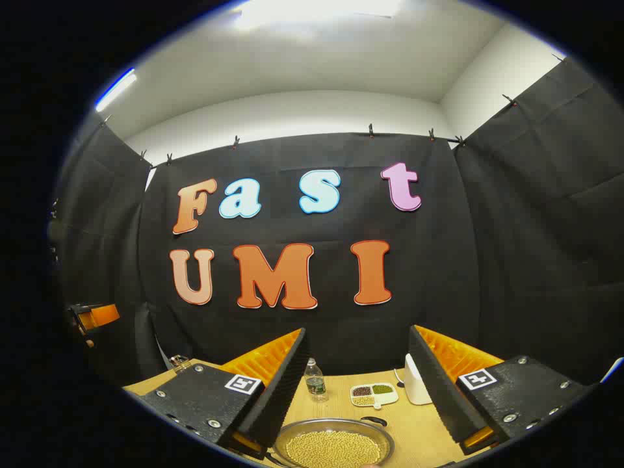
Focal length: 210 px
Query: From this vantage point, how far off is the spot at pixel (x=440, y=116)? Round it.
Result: 149 cm
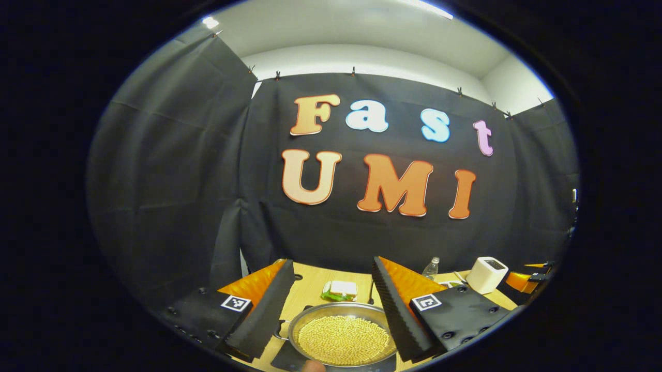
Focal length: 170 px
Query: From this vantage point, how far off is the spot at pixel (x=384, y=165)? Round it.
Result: 76 cm
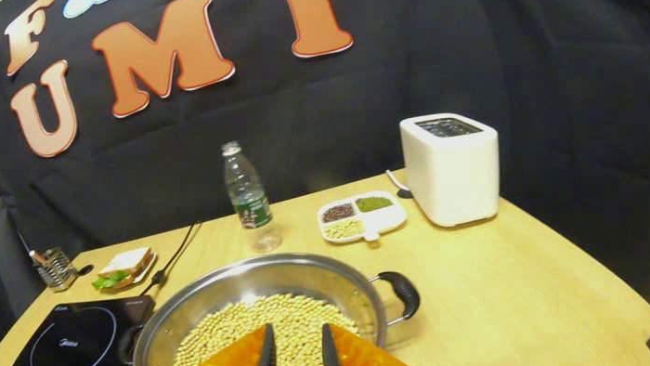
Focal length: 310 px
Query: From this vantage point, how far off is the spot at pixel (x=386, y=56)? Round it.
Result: 68 cm
